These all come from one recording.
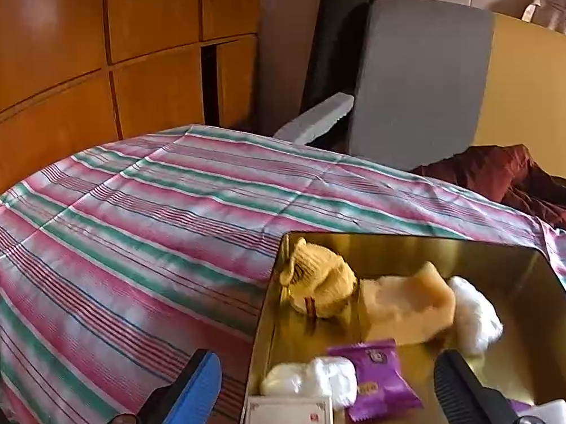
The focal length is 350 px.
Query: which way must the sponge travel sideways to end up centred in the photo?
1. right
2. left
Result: 2.
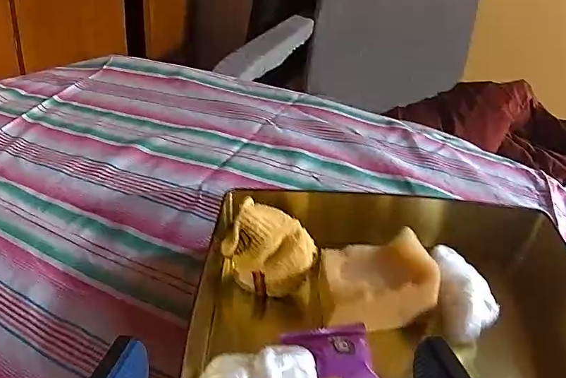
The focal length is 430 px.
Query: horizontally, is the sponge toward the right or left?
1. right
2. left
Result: 1.
